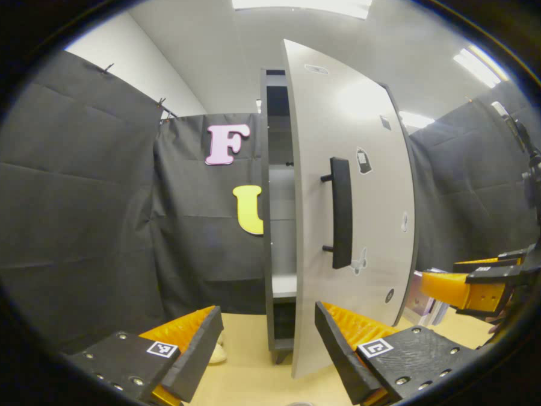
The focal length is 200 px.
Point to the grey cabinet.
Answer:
(275, 227)

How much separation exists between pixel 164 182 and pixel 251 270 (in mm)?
838

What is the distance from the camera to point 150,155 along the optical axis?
3.588 ft

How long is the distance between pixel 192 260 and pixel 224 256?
0.206m

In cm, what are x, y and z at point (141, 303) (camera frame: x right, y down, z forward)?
(-76.5, 67.0, 79.5)

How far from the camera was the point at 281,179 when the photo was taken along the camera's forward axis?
735mm

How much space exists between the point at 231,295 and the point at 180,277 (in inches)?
13.85

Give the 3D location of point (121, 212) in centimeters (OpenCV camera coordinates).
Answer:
(-82.7, 5.3, 83.8)

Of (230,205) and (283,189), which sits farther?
(230,205)

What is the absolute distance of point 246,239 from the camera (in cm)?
112.9

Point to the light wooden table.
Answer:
(257, 385)

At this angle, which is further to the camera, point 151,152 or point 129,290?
point 151,152

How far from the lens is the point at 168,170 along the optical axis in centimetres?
112.4

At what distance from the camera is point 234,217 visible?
1.152 metres

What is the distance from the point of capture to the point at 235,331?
694 millimetres

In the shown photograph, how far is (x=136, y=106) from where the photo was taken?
0.907 metres

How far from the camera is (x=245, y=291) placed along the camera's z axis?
1.064m

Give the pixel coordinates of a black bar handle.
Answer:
(341, 212)

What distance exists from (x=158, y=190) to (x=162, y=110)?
29.88 inches
